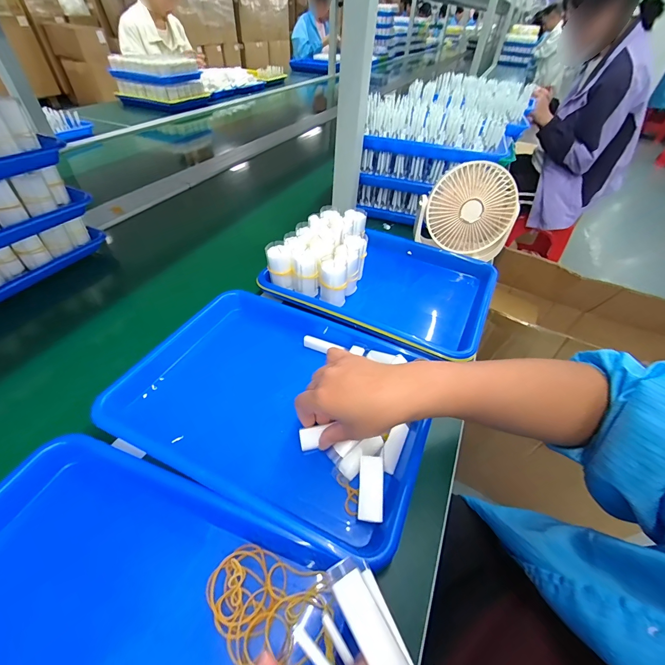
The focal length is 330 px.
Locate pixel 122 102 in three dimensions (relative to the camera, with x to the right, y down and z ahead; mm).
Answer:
(-868, -951, 1345)

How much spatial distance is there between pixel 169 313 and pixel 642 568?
0.785m

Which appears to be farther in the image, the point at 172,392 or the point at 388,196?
the point at 388,196

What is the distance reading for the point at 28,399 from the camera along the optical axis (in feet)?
1.776

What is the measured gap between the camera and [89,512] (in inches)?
11.65

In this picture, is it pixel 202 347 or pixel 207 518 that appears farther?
pixel 202 347

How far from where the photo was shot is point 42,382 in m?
0.559

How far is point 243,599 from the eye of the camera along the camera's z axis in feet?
0.836

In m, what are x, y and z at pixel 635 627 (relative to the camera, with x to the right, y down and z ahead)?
(0.176, 0.171, 0.188)

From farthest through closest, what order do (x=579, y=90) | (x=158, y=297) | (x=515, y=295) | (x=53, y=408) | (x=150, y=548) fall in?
(x=579, y=90), (x=515, y=295), (x=158, y=297), (x=53, y=408), (x=150, y=548)

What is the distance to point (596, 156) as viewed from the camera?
1.101 m

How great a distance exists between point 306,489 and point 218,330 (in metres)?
0.251

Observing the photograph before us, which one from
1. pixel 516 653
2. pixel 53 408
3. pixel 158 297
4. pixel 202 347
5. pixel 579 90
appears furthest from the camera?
pixel 579 90

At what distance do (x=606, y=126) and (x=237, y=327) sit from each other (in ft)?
4.375

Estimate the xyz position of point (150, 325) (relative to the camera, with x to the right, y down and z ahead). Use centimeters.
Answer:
(-39.1, -1.5, 70.0)

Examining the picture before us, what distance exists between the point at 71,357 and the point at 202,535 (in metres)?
0.494

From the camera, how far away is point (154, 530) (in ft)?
0.955

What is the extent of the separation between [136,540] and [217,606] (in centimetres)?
9.7

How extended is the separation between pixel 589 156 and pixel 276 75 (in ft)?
5.050

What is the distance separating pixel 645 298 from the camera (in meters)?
0.768

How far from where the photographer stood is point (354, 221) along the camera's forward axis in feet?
1.793

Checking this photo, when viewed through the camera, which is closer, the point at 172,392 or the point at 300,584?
the point at 300,584

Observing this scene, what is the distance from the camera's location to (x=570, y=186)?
122.2 centimetres
